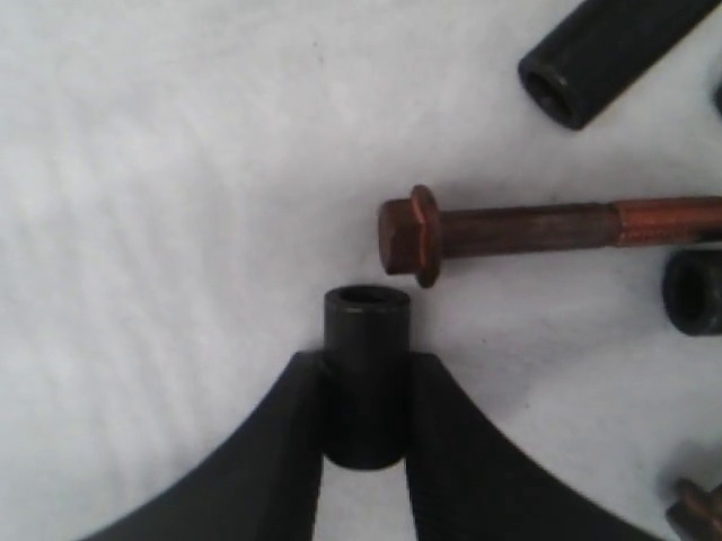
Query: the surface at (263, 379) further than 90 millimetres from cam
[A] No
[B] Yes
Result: [B] Yes
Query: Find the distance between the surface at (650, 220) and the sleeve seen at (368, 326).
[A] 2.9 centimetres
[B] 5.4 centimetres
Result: [B] 5.4 centimetres
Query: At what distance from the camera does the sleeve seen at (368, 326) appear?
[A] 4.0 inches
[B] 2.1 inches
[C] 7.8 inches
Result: [A] 4.0 inches
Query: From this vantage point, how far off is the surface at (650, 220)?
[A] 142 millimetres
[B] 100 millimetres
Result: [B] 100 millimetres
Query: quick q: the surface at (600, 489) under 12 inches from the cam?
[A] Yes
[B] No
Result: [A] Yes
